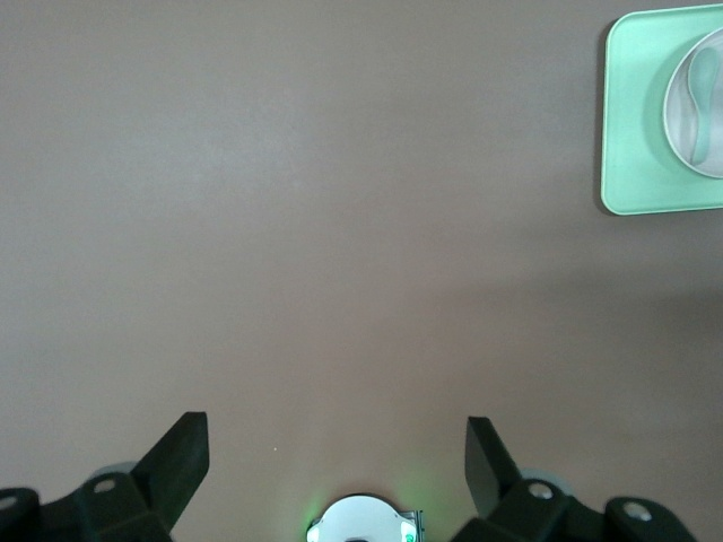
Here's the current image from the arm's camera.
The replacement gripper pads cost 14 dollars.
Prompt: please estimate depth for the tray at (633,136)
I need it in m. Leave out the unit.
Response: 0.608

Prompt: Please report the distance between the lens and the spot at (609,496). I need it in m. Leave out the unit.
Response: 0.730

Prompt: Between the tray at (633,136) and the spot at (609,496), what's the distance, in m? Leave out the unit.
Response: 0.581

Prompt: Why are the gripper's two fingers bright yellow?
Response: The gripper's fingers aren't yellow; they are black.

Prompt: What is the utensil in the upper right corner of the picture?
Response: A spoon

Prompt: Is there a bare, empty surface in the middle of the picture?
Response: Yes, it's empty there.

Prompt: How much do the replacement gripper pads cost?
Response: The replacement gripper pads cost 14 dollars.

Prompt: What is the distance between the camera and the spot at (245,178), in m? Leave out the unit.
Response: 0.638

